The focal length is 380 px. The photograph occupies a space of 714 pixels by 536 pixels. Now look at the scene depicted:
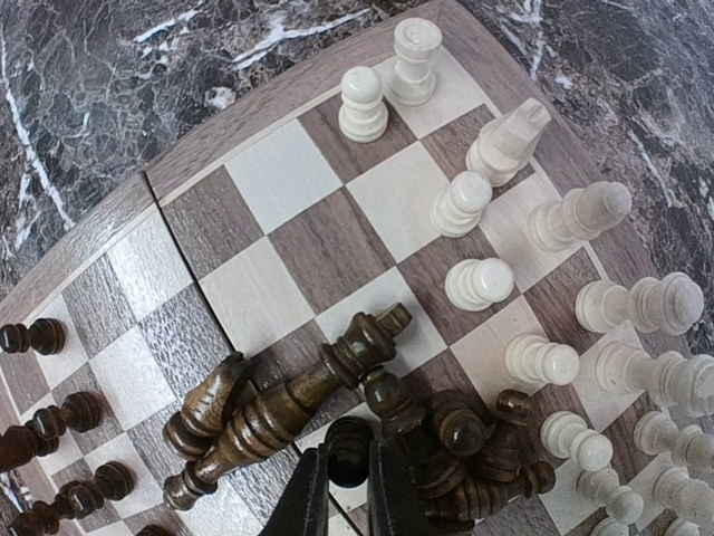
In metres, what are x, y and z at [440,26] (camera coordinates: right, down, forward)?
(0.037, -0.095, 0.127)

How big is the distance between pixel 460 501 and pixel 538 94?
0.14m

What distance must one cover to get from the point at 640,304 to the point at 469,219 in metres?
0.06

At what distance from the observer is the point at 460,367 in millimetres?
114

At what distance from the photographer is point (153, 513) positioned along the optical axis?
0.12m

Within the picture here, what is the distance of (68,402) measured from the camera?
11.0 cm

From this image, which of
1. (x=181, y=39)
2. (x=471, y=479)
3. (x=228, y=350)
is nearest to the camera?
(x=471, y=479)

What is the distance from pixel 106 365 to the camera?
121 mm

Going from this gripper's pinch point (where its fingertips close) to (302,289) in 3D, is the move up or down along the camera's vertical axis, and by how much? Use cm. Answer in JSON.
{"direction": "up", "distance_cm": 4.5}

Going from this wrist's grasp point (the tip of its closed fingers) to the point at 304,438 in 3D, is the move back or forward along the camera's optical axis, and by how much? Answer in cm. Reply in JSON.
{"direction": "forward", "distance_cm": 2.0}

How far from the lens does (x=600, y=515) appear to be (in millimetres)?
104

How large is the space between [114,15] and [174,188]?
0.16 metres

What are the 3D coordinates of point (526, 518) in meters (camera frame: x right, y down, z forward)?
(0.064, 0.089, 0.106)

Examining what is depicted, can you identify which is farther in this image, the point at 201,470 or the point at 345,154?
the point at 345,154

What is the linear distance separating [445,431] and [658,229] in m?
0.14

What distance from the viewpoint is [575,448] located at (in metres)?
0.09

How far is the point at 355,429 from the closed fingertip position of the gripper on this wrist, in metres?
0.01

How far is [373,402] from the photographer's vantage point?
104 millimetres

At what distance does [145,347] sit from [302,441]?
64 millimetres

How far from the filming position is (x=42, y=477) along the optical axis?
0.391 feet

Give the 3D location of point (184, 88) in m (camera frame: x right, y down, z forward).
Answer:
(-0.078, -0.086, 0.158)

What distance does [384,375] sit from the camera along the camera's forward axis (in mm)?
105

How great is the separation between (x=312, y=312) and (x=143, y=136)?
0.12 metres

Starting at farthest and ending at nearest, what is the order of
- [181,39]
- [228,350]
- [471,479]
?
1. [181,39]
2. [228,350]
3. [471,479]

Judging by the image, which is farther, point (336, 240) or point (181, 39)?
point (181, 39)

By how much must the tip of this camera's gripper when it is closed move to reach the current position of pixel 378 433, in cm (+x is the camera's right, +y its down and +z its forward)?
(1.0, 0.0, 1.9)
